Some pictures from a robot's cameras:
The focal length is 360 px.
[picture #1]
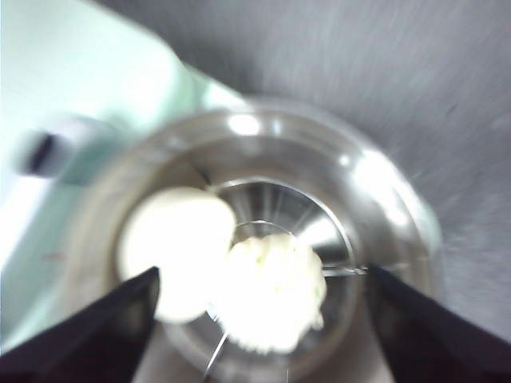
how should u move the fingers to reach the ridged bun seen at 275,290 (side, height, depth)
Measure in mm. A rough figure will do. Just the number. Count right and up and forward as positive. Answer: 5, -28, 30
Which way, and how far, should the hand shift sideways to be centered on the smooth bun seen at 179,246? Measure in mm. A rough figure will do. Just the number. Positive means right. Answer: -37
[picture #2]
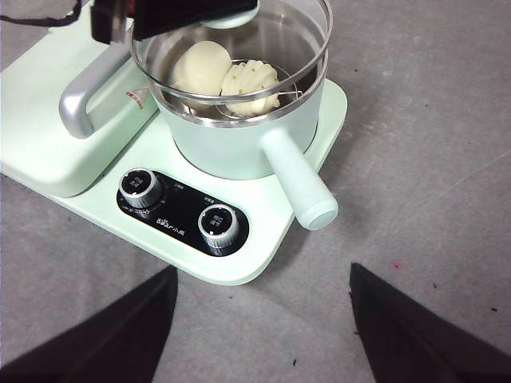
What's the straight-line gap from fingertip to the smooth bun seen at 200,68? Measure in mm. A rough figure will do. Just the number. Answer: 254
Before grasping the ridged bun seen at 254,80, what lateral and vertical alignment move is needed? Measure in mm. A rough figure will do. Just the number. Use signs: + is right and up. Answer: -7, 47
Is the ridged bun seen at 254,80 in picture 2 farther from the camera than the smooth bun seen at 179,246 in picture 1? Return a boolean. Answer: True
